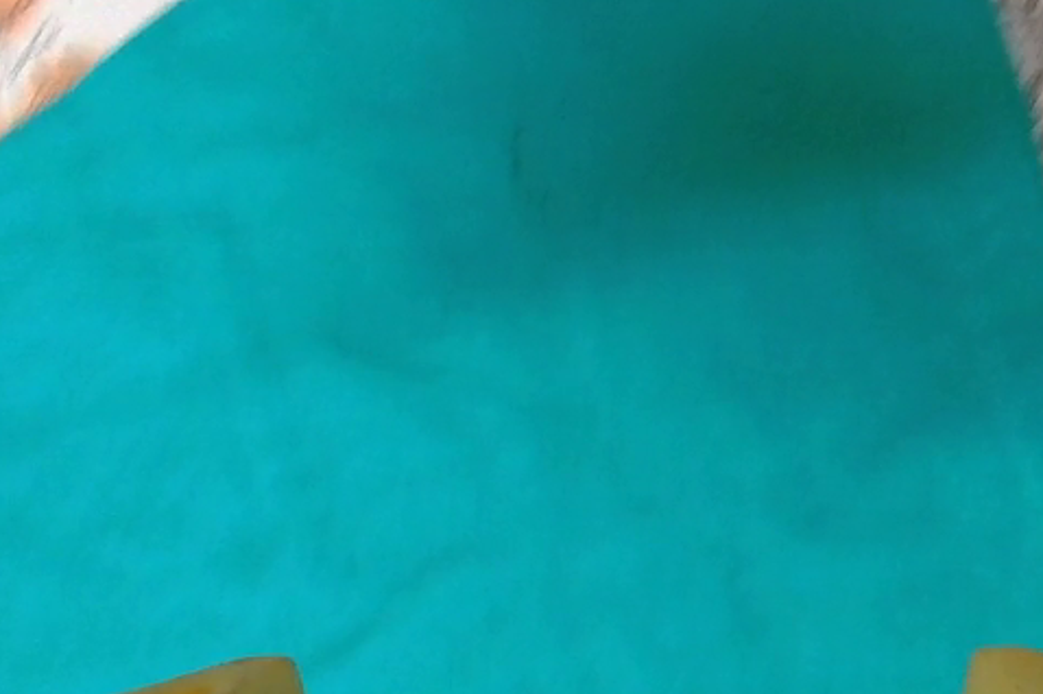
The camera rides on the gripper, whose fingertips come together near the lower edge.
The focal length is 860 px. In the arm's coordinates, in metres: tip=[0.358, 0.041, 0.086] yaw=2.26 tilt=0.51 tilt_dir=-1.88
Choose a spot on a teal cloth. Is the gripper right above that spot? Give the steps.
Teal cloth: at (533, 319)
Spot straight below the gripper: (739, 550)
Error right in the picture ≈ -0.040 m
Error up in the picture ≈ 0.044 m
Picture right, in the arm's axes = (cos(yaw), sin(yaw)) = (cos(2.26), sin(2.26)) = (-0.636, 0.772)
Picture up, in the arm's axes = (-sin(yaw), cos(yaw)) = (-0.772, -0.636)
Move = error right × picture right + error up × picture up = -0.040 × (-0.636, 0.772) + 0.044 × (-0.772, -0.636) = (-0.009, -0.059) m
New position = tip + move = (0.358, 0.041) + (-0.009, -0.059) = (0.349, -0.018) m
Length of the move = √((-0.009)² + (-0.059)²) = 0.060 m
Lined up (within 0.02 m)? 0.060 ≥ 0.02, so no
